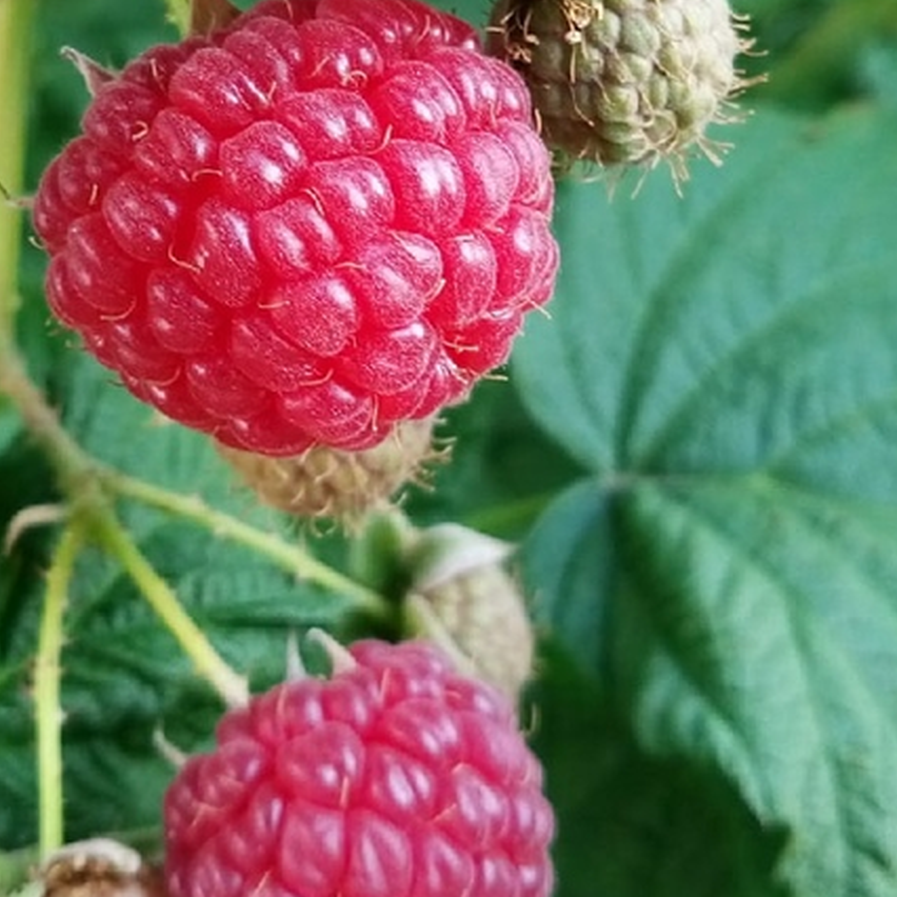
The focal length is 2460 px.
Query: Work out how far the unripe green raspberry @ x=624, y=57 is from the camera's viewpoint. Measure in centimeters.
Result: Approximately 10.7 cm.
